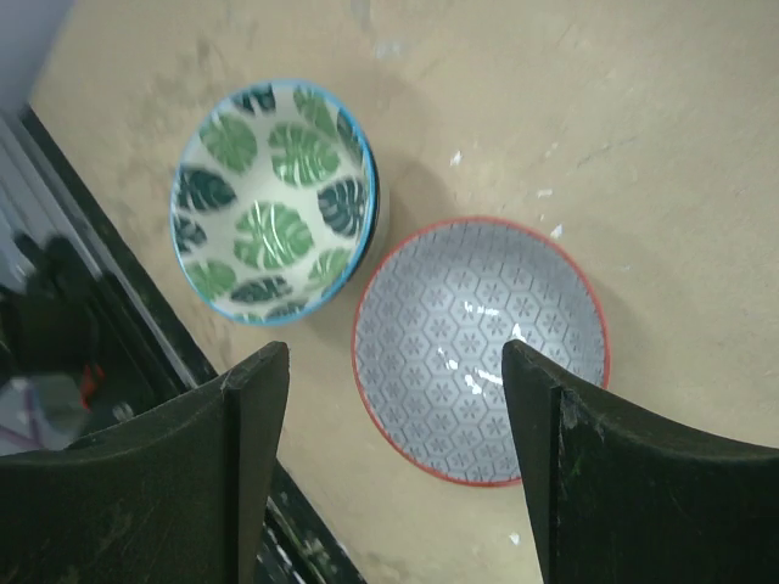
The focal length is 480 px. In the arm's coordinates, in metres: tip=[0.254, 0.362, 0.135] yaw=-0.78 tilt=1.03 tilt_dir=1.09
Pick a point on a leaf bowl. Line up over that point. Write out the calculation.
Leaf bowl: at (274, 194)
Going straight down, the gripper lands at: (482, 341)
Gap right in the image ≈ -0.124 m
Gap up in the image ≈ 0.088 m
Image right, in the arm's axes = (cos(yaw), sin(yaw)) = (cos(-0.78), sin(-0.78)) = (0.711, -0.703)
Image up, in the arm's axes = (-sin(yaw), cos(yaw)) = (0.703, 0.711)
Move = gap right × image right + gap up × image up = -0.124 × (0.711, -0.703) + 0.088 × (0.703, 0.711) = (-0.026, 0.150) m
Goal = tip + move = (0.254, 0.362) + (-0.026, 0.150) = (0.228, 0.512) m
Length of the move = √((-0.026)² + 0.150²) = 0.152 m
Lined up to begin with (within 0.02 m)? 0.152 ≥ 0.02, so no
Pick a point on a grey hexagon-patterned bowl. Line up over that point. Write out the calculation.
Grey hexagon-patterned bowl: at (471, 285)
Going straight down, the gripper lands at: (482, 341)
Gap right in the image ≈ -0.003 m
Gap up in the image ≈ 0.028 m
Image right, in the arm's axes = (cos(yaw), sin(yaw)) = (cos(-0.78), sin(-0.78)) = (0.711, -0.703)
Image up, in the arm's axes = (-sin(yaw), cos(yaw)) = (0.703, 0.711)
Move = gap right × image right + gap up × image up = -0.003 × (0.711, -0.703) + 0.028 × (0.703, 0.711) = (0.018, 0.022) m
Goal = tip + move = (0.254, 0.362) + (0.018, 0.022) = (0.272, 0.384) m
Length of the move = √(0.018² + 0.022²) = 0.028 m
Lined up to begin with (within 0.02 m)? 0.028 ≥ 0.02, so no
